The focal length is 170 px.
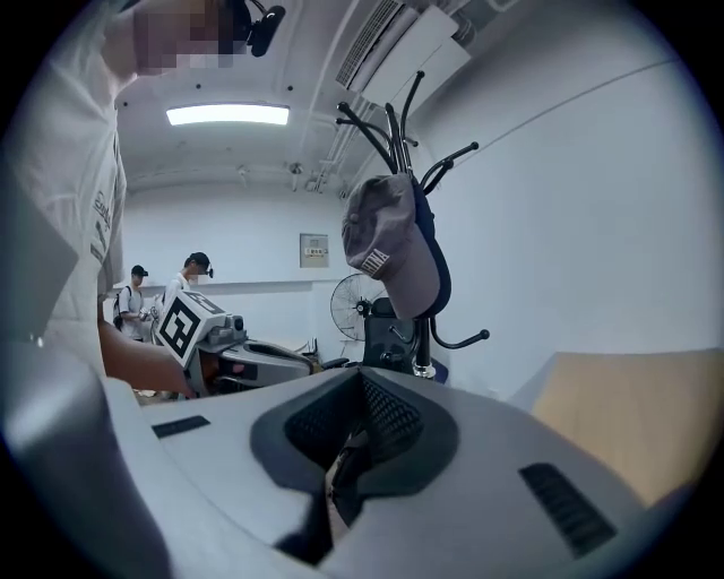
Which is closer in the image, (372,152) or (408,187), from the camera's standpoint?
(408,187)

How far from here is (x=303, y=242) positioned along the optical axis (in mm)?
2672

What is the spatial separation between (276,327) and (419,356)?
8.352 ft

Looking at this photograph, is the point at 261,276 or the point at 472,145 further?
the point at 261,276

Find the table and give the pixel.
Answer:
(634,408)

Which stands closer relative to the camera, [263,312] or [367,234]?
[367,234]

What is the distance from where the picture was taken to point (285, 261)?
2.52 m

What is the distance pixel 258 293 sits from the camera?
2.32 metres

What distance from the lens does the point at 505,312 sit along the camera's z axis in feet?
3.01

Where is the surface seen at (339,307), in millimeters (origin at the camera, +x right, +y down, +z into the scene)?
(-280, 257, 2093)

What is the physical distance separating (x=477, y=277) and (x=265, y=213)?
2.94 metres

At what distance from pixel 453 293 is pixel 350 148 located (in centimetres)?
237.2

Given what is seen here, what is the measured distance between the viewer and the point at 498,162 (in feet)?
2.67

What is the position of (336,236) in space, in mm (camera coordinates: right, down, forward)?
(-460, -879, 2942)

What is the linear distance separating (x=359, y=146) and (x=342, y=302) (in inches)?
87.22

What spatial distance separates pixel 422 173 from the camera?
1.46 metres

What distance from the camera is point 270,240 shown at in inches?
95.70

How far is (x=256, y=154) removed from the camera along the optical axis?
5.898 ft
